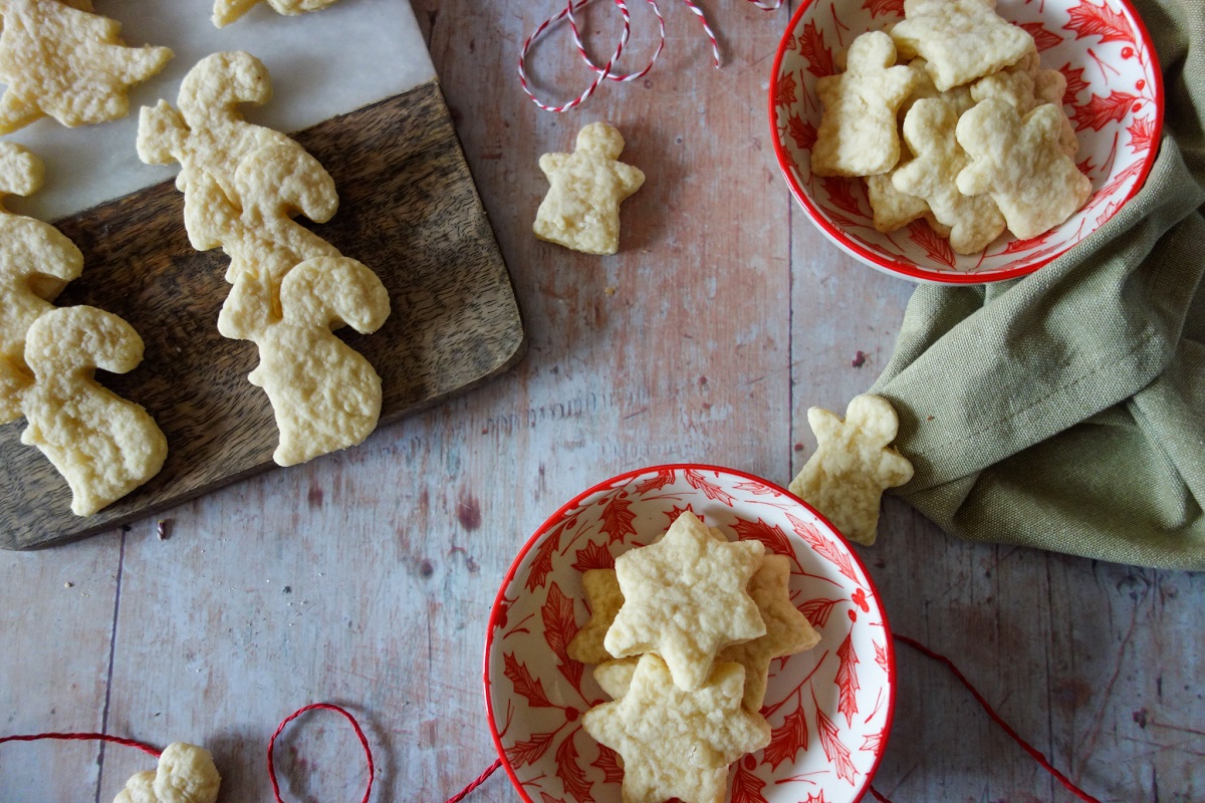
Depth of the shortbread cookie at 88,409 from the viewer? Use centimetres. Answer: 37.7 centimetres.
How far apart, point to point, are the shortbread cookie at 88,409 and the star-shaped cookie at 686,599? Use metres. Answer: Close to 0.207 metres.
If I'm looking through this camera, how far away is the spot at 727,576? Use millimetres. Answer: Around 346 millimetres.
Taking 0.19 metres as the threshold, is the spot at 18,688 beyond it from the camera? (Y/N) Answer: Y.
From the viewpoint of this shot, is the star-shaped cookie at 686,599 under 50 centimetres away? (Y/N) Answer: Y.
